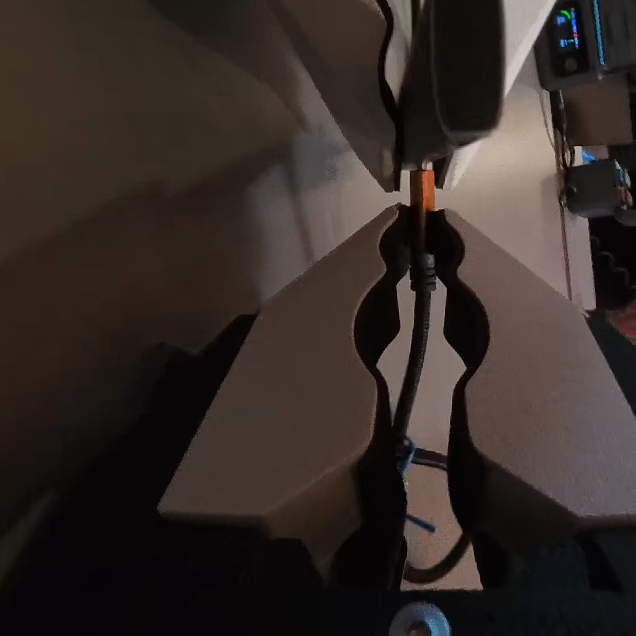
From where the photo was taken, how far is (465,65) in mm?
58

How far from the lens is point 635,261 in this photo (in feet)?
4.949

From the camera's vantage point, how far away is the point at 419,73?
8.2cm

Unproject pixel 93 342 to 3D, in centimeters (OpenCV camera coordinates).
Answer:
(-3.7, 0.3, 10.4)

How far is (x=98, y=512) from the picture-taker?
7.5 centimetres

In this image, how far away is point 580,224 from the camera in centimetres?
53.8

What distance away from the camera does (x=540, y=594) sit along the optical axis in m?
0.053

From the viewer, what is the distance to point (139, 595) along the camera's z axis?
65mm

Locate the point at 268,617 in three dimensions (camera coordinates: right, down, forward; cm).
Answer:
(-0.4, 2.8, 5.7)

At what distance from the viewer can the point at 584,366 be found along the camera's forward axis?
80mm

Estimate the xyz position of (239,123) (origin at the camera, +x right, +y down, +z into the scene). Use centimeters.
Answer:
(-1.7, -4.9, 13.3)

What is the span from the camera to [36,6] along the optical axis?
96 mm
